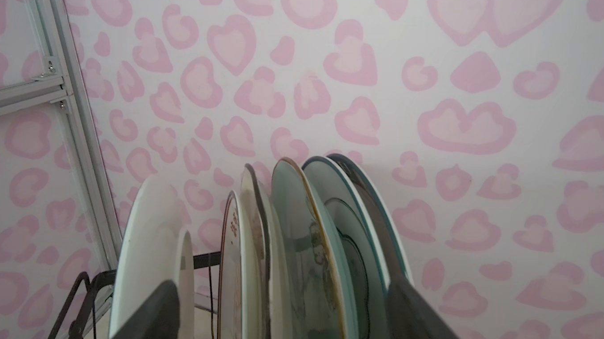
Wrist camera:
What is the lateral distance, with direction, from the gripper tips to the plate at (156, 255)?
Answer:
7.7 cm to the left
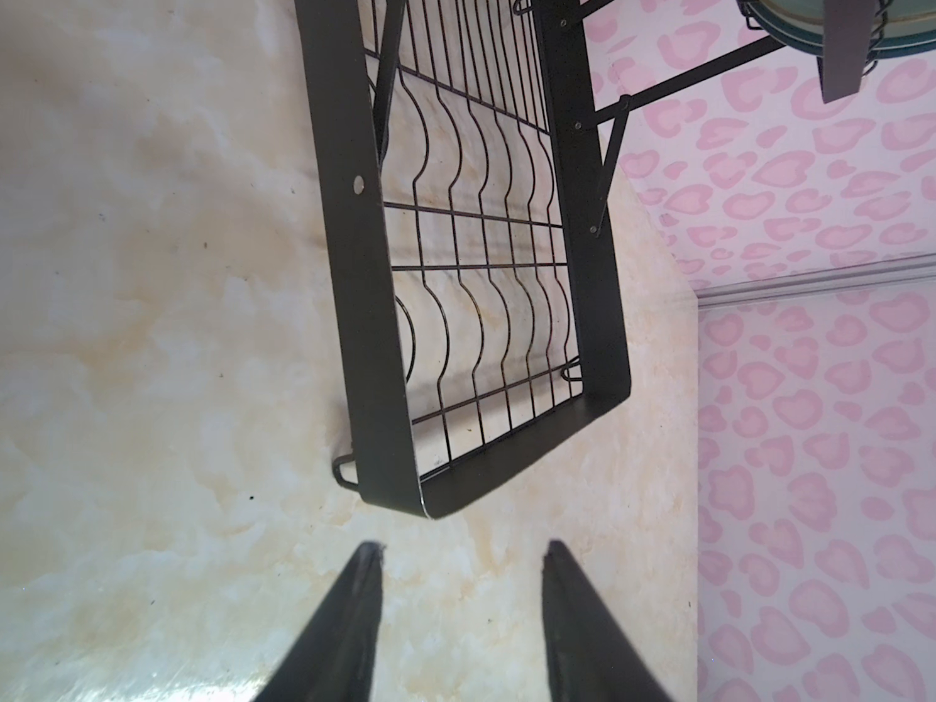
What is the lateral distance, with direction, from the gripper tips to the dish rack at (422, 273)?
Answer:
2.7 cm to the left
